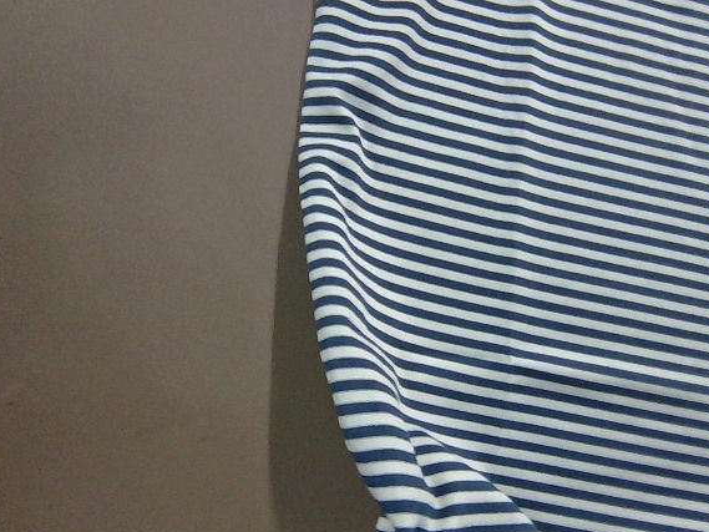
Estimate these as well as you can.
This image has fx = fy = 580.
Query: depth of the surface at (x=223, y=348)
(A) 20.3 cm
(B) 10.0 cm
Result: (A)
Query: What's the distance from my viewpoint to the surface at (x=586, y=335)?
(A) 32.2 cm
(B) 14.1 cm
(C) 9.4 cm
(D) 21.3 cm
Result: (D)
Query: the depth at the surface at (x=495, y=178)?
(A) 12.4 cm
(B) 39.2 cm
(C) 22.1 cm
(D) 7.0 cm
Result: (C)
Query: The surface at (x=18, y=50) to the surface at (x=350, y=284), how far?
(A) 29.5 cm
(B) 14.7 cm
Result: (B)
